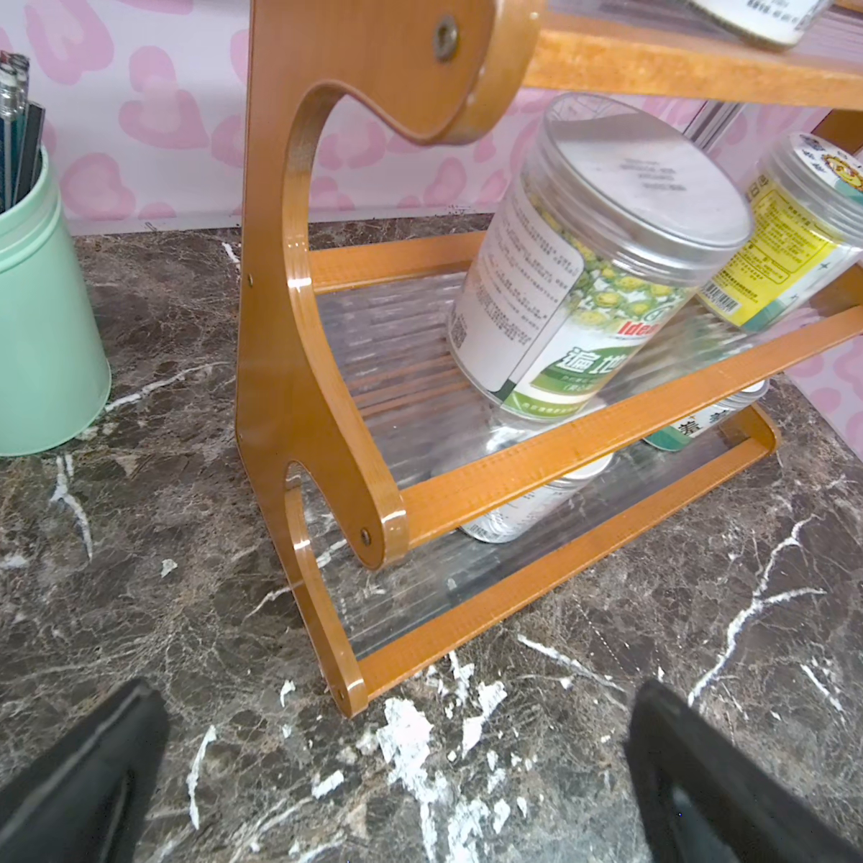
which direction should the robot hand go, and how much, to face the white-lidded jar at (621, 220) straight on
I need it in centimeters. right: 7.4; up: 7.4
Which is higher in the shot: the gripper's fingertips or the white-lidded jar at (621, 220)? the white-lidded jar at (621, 220)
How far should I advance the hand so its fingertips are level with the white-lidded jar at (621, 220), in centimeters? 10.5
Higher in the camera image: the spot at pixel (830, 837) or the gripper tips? the gripper tips
